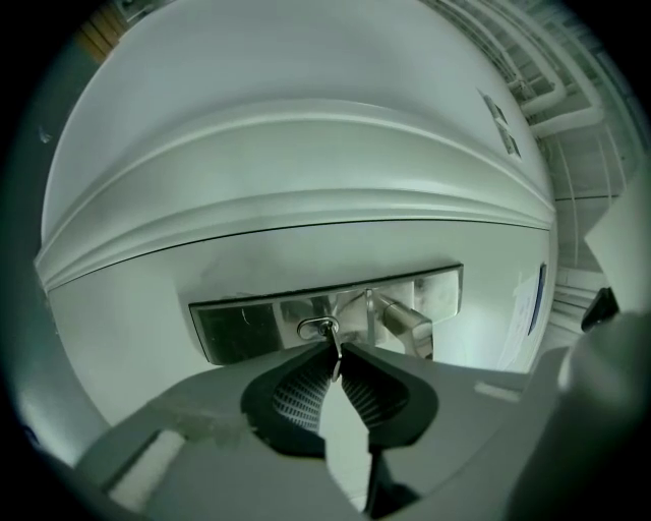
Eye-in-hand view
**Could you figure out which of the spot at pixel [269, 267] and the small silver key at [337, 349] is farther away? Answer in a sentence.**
Of the two, the spot at pixel [269, 267] and the small silver key at [337, 349], the farther is the spot at pixel [269, 267].

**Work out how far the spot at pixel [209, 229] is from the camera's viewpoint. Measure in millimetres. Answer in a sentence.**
The range from the camera to the spot at pixel [209, 229] is 108 millimetres.

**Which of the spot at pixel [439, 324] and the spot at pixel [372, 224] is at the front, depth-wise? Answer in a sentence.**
Comparing the spot at pixel [439, 324] and the spot at pixel [372, 224], the smaller distance from the camera belongs to the spot at pixel [372, 224].

